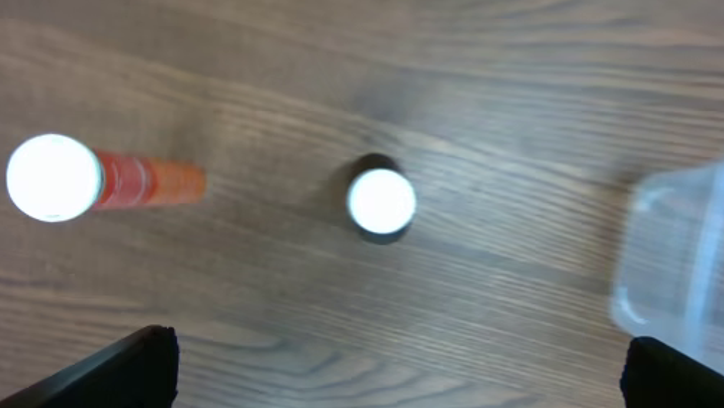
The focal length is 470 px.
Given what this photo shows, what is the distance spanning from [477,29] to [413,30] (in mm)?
45

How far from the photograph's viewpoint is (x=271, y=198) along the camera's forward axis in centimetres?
32.5

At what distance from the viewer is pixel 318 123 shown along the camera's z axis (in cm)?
32.3

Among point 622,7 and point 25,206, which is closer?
point 25,206

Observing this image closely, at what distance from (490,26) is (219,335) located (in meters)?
0.28

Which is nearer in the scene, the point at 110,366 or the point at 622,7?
the point at 110,366

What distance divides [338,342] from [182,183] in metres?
0.15

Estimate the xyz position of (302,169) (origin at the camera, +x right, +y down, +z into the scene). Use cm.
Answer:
(-4.0, -2.4, 32.4)

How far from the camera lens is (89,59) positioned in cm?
32.7

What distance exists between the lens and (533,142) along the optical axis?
12.58 inches

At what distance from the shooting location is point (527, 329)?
323 millimetres

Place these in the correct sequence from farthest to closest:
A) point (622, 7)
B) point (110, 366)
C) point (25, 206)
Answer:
point (622, 7), point (25, 206), point (110, 366)

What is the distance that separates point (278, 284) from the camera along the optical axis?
1.070 ft

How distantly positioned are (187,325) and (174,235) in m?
0.06

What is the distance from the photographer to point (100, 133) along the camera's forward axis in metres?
0.33

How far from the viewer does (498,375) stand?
32.4cm

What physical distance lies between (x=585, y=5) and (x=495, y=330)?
24.0 centimetres

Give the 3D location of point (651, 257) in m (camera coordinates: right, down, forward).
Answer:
(0.207, 0.038, 0.319)

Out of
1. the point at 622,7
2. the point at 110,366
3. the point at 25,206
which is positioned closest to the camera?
the point at 110,366

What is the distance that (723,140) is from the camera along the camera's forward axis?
1.039 ft

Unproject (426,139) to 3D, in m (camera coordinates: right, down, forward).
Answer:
(0.045, -0.045, 0.322)

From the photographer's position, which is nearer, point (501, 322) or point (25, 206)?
point (25, 206)
